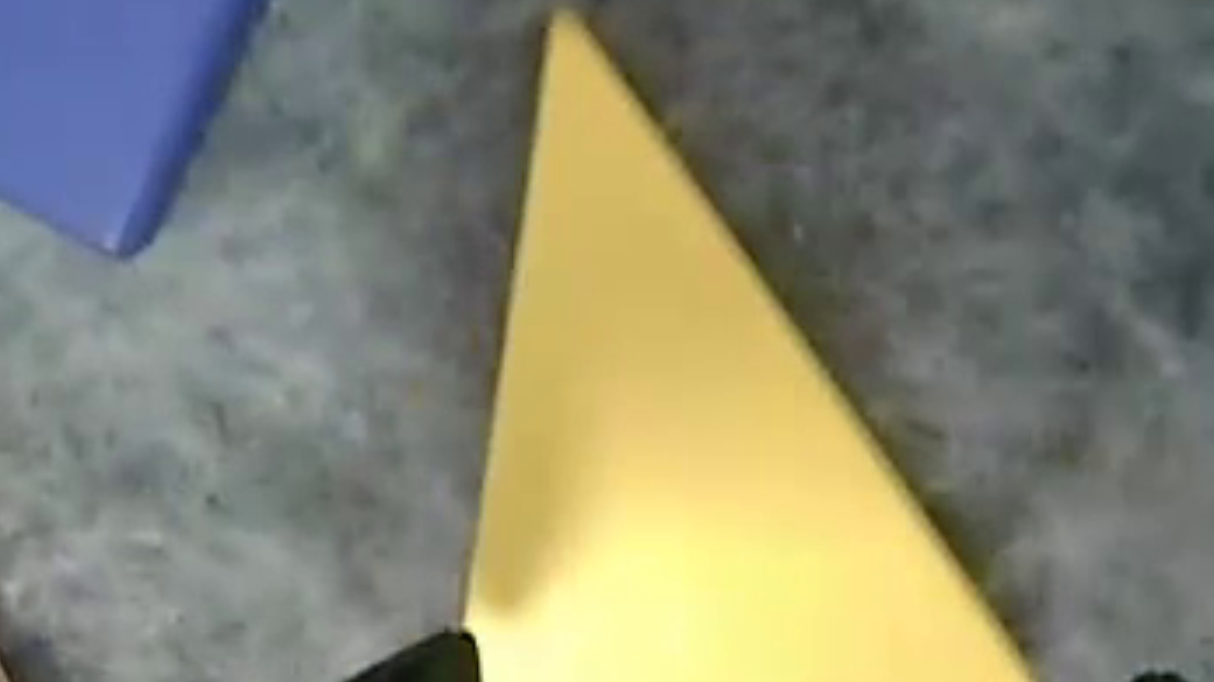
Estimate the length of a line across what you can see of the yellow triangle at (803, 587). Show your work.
Actual size ≈ 4.5 cm
Edges: (476, 540), (996, 615)
Size in the image = √((996 − 476)² + (615 − 540)²) = 525 px
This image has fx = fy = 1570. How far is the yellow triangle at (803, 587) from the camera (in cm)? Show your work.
Distance from the camera = focal length × actual size / size in the image = 1570 × 4.5 / 525 = 13.5 cm
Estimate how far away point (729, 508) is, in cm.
13.2
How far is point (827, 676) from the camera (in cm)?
13.6
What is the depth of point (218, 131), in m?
0.129
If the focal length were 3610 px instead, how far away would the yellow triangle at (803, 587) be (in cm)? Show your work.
Distance from the camera = focal length × actual size / size in the image = 3610 × 4.5 / 525 = 30.9 cm
